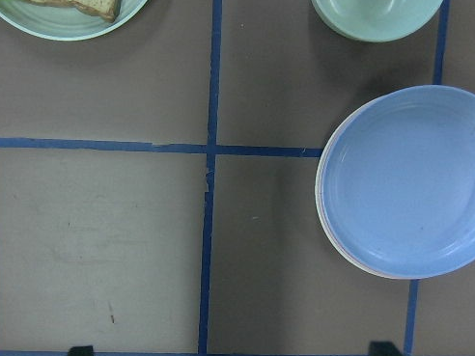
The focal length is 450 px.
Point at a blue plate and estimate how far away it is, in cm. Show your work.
Pixel: (408, 191)
Opposite edges: (407, 89), (407, 278)
Span in pixels = 278 − 89 = 189 px
True span ≈ 20.1 cm
Depth = focal length × true span ÷ span in pixels = 450 × 20.1 ÷ 189 = 47.9 cm
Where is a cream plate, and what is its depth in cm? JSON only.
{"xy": [59, 23], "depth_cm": 45.5}
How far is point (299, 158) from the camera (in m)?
0.492
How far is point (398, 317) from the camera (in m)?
0.521
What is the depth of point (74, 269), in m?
0.499
